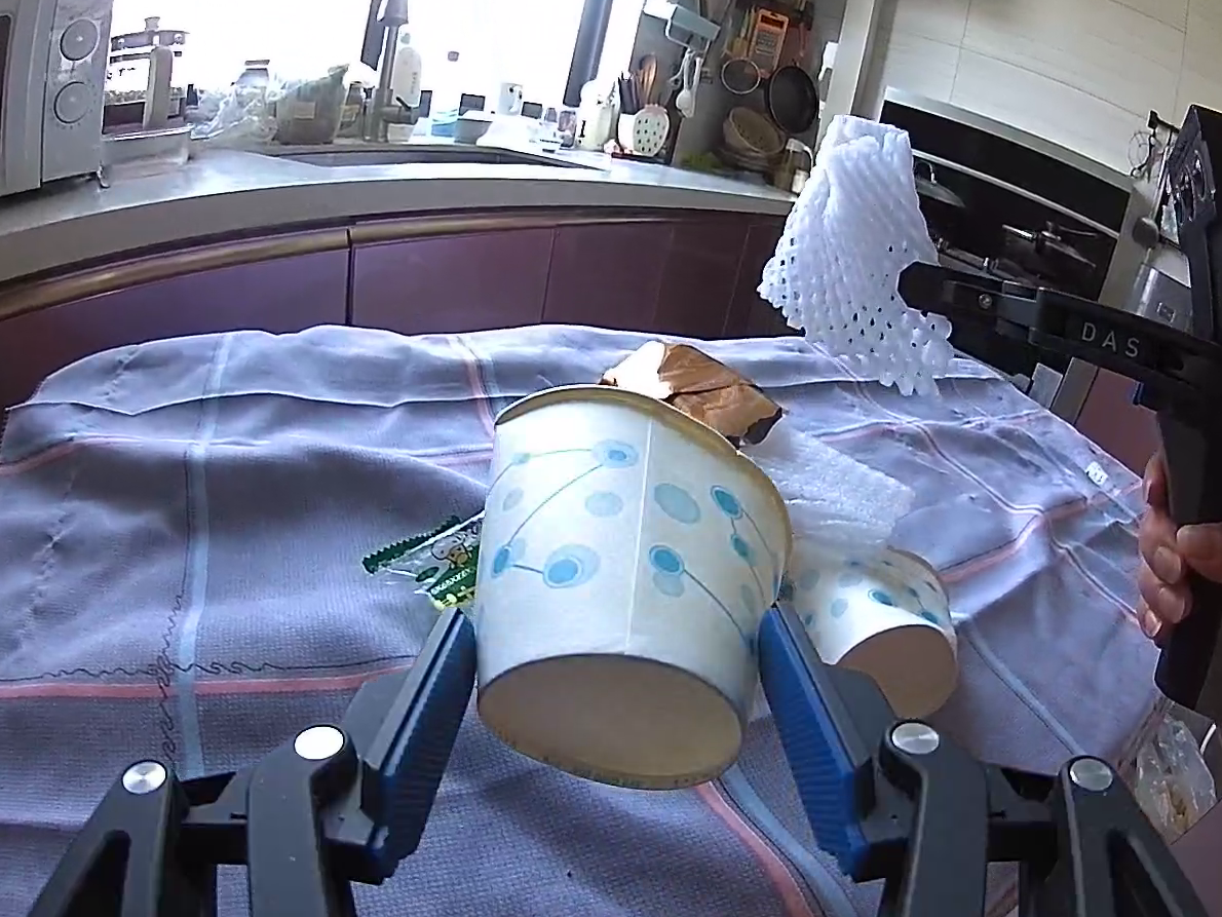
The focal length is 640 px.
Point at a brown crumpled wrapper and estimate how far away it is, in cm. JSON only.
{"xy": [699, 389], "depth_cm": 28.0}
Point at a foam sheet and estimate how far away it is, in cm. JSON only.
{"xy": [844, 498], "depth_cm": 25.6}
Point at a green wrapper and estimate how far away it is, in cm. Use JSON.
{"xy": [429, 565], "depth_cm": 22.9}
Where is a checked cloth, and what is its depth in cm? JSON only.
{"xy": [196, 512], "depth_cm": 23.5}
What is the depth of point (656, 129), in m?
1.690
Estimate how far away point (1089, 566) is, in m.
0.356
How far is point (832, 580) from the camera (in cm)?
23.5
